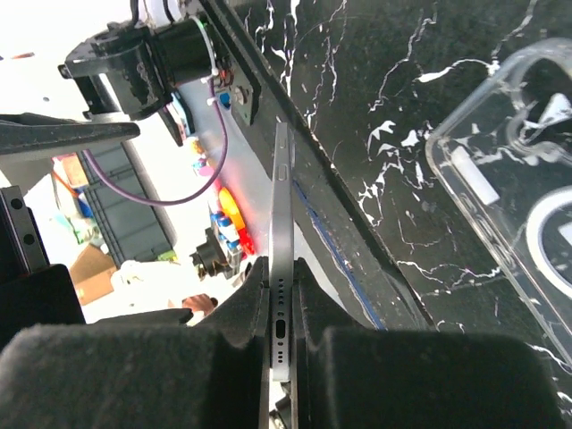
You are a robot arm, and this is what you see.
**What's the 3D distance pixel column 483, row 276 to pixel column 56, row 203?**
Approximately 268.0 centimetres.

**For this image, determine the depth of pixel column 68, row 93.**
Approximately 34.1 centimetres.

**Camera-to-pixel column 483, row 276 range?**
Approximately 18.9 centimetres.

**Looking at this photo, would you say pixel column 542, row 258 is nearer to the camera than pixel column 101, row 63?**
Yes.

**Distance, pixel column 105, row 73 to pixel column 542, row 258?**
Approximately 36.5 centimetres.

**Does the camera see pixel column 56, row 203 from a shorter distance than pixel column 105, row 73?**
No.

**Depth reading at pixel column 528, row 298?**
Approximately 16.8 centimetres.

